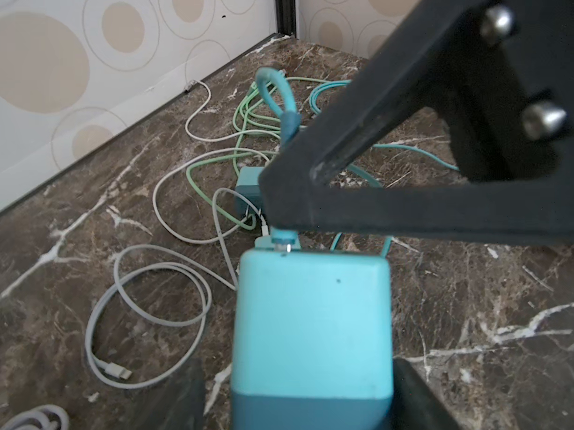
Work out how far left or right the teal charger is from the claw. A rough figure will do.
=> right: 5 millimetres
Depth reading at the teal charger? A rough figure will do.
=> 75 millimetres
